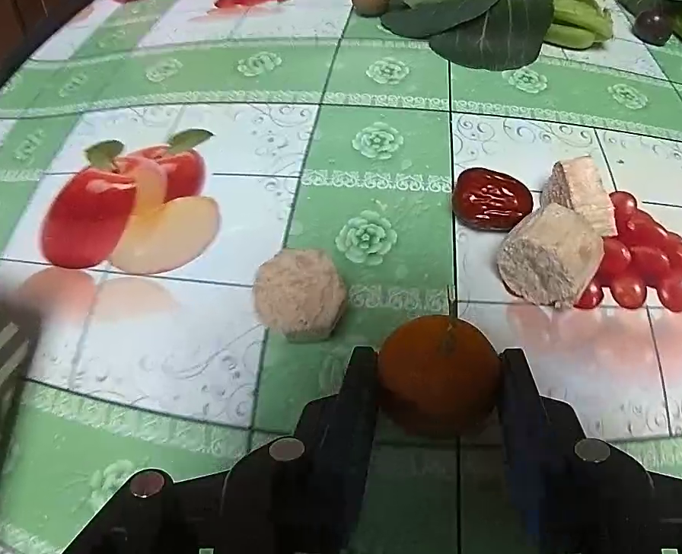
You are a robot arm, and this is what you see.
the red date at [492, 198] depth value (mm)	147
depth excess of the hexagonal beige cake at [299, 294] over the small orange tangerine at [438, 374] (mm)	27
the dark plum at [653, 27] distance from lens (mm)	224
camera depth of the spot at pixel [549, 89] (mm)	201
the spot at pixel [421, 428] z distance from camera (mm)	109
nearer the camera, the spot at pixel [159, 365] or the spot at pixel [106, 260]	spot at pixel [159, 365]
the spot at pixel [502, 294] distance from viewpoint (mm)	145
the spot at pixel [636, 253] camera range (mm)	147
